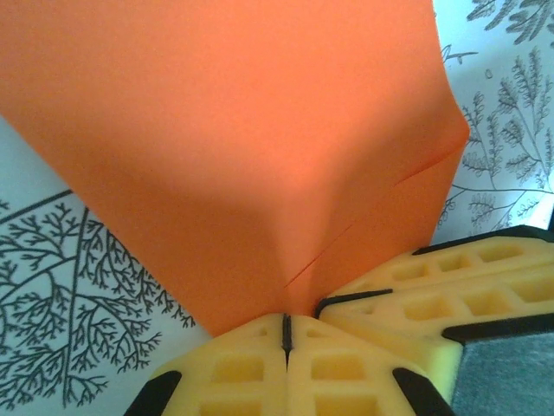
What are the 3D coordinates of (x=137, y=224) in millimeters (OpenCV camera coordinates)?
(-28, 3, 67)

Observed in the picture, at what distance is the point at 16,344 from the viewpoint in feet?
0.203

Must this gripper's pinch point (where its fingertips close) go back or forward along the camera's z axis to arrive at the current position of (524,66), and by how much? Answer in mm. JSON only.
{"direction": "forward", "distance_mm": 28}

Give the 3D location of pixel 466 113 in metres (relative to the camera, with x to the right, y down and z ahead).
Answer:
(0.062, -0.032, 0.112)

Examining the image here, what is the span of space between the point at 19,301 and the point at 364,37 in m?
0.092

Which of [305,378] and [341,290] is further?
[341,290]

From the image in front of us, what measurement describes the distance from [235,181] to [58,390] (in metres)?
0.056

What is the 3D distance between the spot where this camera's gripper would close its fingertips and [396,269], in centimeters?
3.9

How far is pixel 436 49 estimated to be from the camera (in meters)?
0.095

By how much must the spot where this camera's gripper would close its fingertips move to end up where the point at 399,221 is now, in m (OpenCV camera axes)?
(0.036, -0.030, 0.014)

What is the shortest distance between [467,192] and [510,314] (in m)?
0.067

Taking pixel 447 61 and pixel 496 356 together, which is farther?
pixel 447 61

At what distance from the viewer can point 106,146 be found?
0.198 feet

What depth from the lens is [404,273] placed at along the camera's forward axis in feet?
0.340

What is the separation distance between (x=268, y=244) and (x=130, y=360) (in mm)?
40

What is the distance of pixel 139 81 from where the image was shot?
6.0cm

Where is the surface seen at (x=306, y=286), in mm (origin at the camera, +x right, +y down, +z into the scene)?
(8, 22, 94)

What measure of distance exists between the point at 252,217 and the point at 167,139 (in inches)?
1.03

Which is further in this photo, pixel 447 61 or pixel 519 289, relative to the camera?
pixel 447 61

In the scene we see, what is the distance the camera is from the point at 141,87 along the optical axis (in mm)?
60

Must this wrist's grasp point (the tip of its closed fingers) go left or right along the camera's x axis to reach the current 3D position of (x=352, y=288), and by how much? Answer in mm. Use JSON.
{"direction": "right", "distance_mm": 20}

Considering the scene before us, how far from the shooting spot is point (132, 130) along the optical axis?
62 millimetres

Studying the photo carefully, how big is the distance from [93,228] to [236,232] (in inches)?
1.16

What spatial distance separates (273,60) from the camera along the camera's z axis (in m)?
0.072

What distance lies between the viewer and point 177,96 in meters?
0.064
